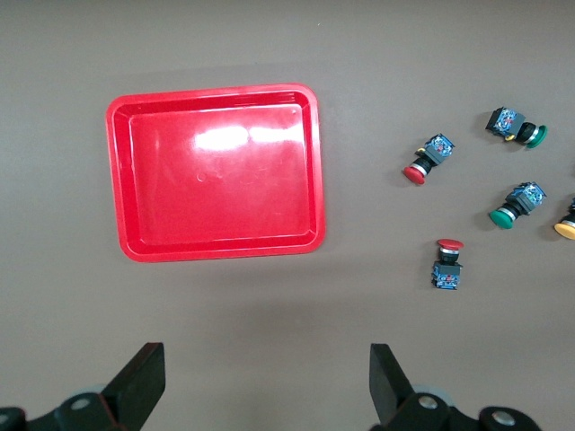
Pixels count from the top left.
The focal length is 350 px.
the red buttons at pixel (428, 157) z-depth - 53.8 cm.
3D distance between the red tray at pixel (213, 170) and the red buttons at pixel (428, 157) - 34.1 cm.
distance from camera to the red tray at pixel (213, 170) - 56.9 cm.
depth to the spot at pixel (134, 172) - 57.1 cm.
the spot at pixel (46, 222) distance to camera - 58.3 cm.
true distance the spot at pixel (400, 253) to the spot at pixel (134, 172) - 46.1 cm.
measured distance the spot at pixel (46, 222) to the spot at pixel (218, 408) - 43.7 cm.
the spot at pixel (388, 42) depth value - 54.8 cm.
